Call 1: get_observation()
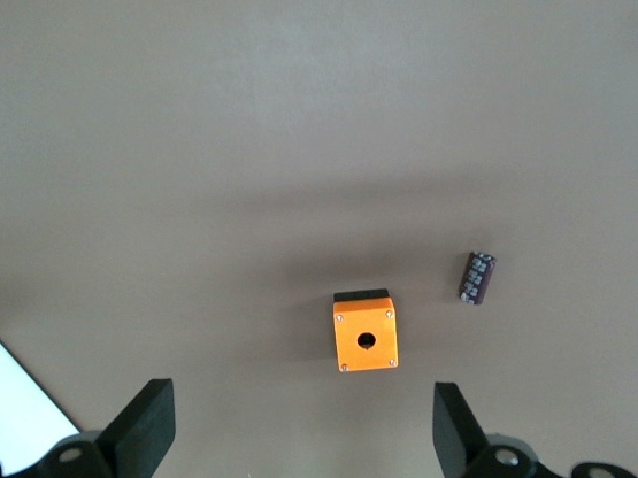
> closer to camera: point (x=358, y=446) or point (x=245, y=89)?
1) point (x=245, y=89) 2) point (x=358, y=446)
1
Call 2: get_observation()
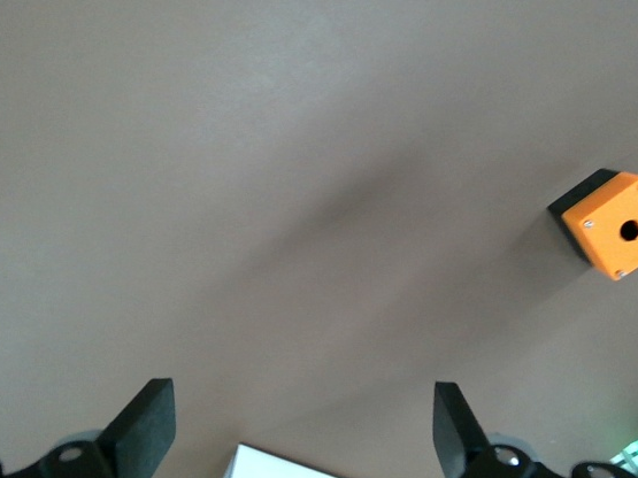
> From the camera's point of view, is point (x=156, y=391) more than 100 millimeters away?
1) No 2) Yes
2
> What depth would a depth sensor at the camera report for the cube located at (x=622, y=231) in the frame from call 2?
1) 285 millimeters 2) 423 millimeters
2
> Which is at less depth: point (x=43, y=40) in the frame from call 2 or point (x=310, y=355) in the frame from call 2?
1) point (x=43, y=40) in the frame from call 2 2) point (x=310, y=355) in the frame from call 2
1
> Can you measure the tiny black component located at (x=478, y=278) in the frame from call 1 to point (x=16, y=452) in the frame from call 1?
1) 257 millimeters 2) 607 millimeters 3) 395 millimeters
2
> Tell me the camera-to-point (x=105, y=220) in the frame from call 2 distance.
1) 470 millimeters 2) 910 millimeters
1
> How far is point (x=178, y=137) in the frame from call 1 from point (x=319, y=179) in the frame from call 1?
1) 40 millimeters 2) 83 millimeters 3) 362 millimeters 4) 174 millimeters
4
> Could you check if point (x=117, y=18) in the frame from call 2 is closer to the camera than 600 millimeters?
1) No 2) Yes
2
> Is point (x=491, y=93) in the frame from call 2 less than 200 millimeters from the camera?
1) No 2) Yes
1
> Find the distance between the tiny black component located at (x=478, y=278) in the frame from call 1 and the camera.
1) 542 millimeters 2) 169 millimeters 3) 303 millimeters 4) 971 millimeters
1
